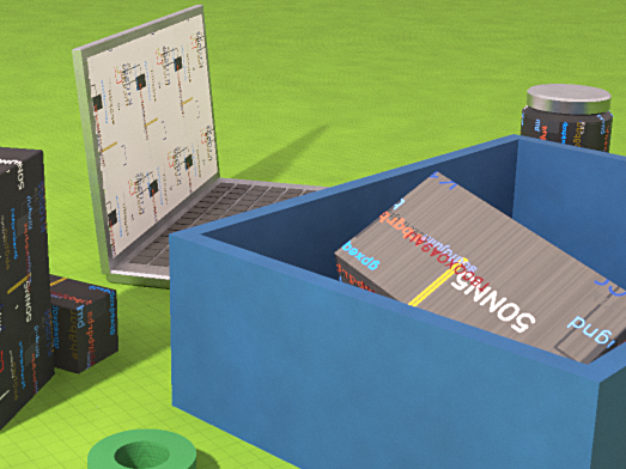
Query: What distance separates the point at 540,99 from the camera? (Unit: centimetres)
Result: It's about 99.9 cm away.
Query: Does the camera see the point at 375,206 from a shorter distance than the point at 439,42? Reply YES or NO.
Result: YES
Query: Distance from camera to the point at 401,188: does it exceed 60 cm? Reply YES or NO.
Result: YES
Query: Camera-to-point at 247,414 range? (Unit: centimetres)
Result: Around 69.7 cm.
